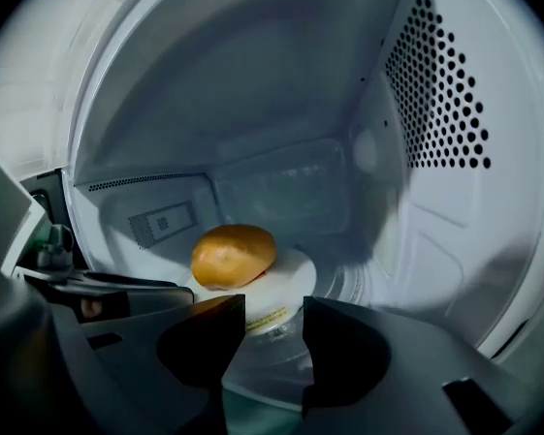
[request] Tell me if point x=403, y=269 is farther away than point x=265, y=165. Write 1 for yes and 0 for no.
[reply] 0
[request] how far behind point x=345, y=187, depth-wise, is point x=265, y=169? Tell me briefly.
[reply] About 41 millimetres.
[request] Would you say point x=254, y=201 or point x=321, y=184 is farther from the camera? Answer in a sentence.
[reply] Point x=254, y=201 is farther.
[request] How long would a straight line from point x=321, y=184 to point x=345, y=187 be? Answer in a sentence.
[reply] I get 44 millimetres.
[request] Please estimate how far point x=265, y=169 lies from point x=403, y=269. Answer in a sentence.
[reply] My estimate is 265 millimetres.
